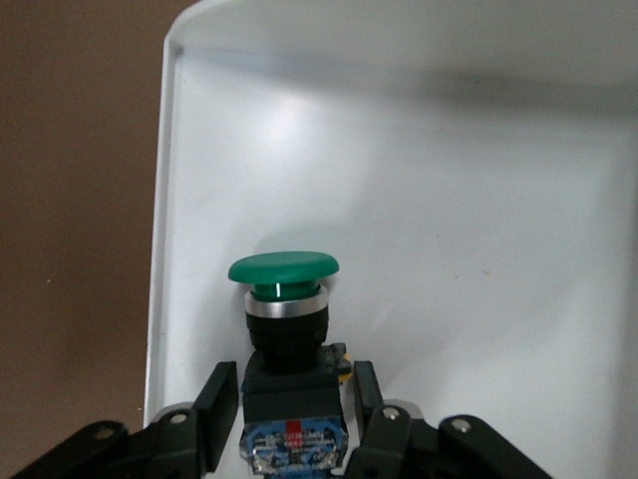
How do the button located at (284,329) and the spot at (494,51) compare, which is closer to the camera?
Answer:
The button located at (284,329).
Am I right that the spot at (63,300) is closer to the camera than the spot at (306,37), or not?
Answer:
No.
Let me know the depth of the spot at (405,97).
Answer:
167 mm.
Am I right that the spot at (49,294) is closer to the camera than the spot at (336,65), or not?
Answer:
No.
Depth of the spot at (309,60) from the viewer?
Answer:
164 mm.
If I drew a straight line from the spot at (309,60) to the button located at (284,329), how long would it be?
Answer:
113 mm.
